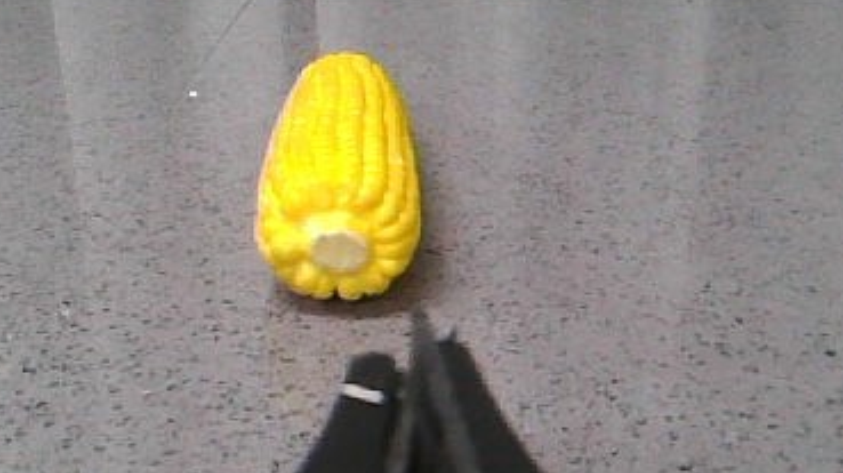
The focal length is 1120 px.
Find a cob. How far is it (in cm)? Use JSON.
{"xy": [339, 222], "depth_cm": 32.5}
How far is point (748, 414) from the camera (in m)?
0.292
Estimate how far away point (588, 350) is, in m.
0.321
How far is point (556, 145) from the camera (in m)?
0.469
